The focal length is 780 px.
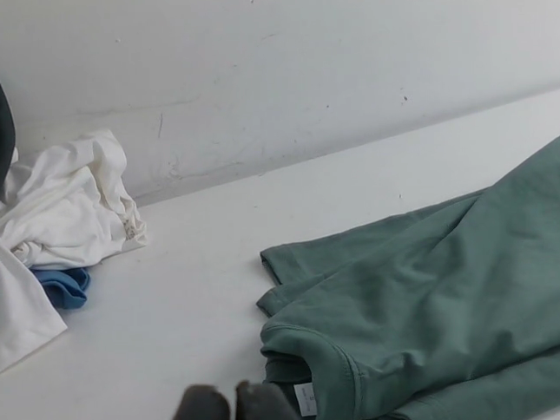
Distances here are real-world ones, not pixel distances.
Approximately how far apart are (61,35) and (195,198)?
0.201 meters

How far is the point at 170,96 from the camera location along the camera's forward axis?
2.500 ft

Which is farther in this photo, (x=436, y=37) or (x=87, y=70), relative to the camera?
(x=436, y=37)

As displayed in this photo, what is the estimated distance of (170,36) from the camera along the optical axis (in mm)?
736

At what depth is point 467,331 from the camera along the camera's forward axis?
19.24 inches

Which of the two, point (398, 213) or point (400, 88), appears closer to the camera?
point (398, 213)

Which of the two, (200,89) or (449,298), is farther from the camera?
(200,89)

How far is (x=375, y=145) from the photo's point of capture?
83.5 centimetres

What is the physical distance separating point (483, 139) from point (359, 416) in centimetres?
43.4

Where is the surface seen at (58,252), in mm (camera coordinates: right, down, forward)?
(-185, 36, 641)

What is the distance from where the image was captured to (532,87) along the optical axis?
90.5 cm

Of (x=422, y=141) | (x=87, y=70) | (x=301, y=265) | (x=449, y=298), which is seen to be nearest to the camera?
(x=449, y=298)

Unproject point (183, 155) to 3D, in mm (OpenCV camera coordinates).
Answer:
(-98, -55, 794)

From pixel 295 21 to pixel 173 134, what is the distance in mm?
162

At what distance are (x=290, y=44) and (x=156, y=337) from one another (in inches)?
13.44

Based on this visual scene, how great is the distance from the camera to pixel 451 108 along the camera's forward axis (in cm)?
88.2

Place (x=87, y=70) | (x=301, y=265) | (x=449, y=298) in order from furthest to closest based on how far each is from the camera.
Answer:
(x=87, y=70) > (x=301, y=265) > (x=449, y=298)

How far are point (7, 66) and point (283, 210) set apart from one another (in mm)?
283

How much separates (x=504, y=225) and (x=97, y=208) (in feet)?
1.114

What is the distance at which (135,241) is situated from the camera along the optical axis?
2.327ft

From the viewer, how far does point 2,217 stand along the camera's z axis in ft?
2.017

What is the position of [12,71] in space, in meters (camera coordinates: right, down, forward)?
(-0.243, -0.126, 0.703)

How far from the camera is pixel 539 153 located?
65.6 centimetres
